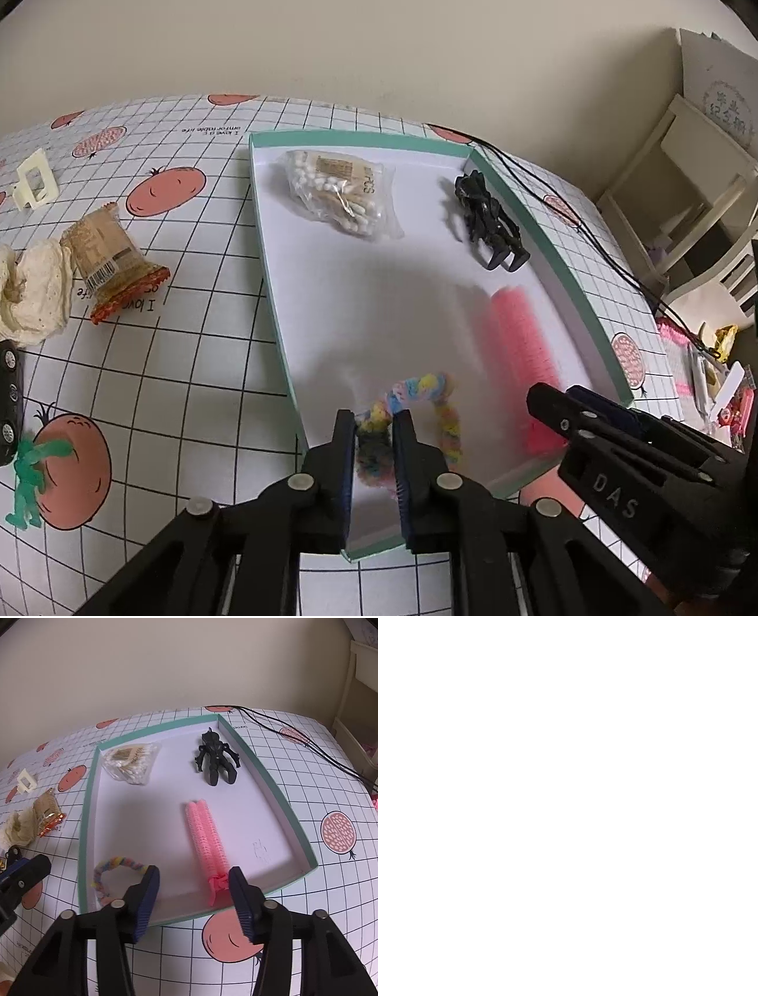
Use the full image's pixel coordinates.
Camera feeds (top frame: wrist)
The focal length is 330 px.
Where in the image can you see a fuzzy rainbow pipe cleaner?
(427, 396)

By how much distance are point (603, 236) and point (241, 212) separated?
452mm

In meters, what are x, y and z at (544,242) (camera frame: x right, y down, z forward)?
(0.143, -0.060, 0.255)

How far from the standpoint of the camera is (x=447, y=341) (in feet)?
0.644

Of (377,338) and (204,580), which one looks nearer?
(204,580)

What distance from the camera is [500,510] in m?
0.065

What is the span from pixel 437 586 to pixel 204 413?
146mm

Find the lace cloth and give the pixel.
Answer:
(16, 296)

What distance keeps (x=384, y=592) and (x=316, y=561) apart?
37 mm

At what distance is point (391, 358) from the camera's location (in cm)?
17.9

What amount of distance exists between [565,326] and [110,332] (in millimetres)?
324

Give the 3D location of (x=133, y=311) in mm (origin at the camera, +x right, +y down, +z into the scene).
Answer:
(-143, -1, 151)

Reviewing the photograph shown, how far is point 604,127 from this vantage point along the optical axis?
0.395m

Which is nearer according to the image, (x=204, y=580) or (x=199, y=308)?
(x=204, y=580)

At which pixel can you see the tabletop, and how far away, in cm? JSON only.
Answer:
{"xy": [202, 343], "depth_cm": 15.5}

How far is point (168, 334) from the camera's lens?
5.95 inches

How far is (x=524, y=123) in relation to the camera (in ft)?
1.352

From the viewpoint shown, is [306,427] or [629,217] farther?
[629,217]

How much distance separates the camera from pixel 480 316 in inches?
8.46

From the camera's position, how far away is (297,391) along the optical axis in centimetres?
15.5
